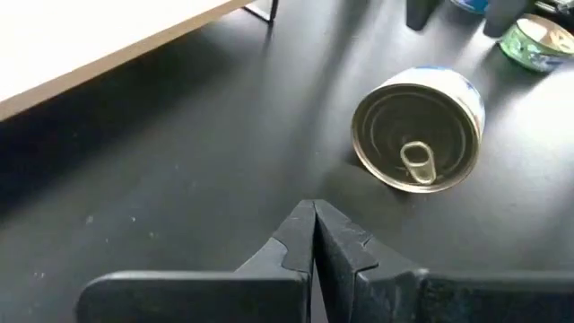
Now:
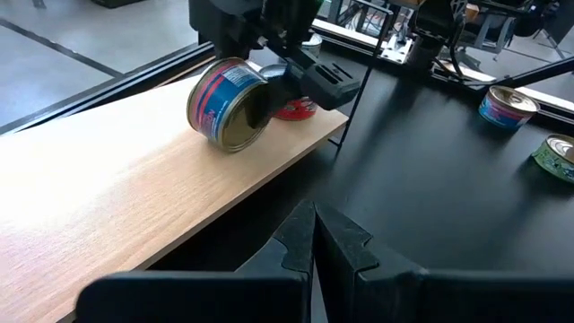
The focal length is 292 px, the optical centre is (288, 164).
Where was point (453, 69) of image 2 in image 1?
out of view
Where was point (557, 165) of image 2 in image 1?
[523, 48]
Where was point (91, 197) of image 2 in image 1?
out of view
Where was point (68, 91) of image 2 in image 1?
out of view
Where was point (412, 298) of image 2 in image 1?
on the gripper
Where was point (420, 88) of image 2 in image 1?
out of view
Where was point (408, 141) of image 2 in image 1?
[359, 22]
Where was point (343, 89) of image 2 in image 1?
moved
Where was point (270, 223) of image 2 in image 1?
[164, 112]
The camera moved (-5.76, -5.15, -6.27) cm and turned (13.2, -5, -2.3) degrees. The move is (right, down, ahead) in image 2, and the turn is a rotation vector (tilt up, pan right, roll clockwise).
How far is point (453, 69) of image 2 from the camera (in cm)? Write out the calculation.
Same point in image 1: out of view, so can't triangulate
Depth ~ 62.0 cm
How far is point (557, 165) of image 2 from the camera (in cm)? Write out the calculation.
Same point in image 1: (523, 48)
Lens distortion: small
Corrected for the turn = (523, 48) rotated by (-13.2, 5, 2.3) degrees = (555, 125)
Shift in y = 125 - 165 = -40 px
Pixels from centre = 125 - 164 = -39 px
Depth = (focal length * move down - pixels from centre * move ahead) / shift = (292 * (-5.15) - (-39) * (-6.27)) / (-40) = (-1503.8 - 244.53) / (-40) = -1748.33 / (-40) = 43.7 cm
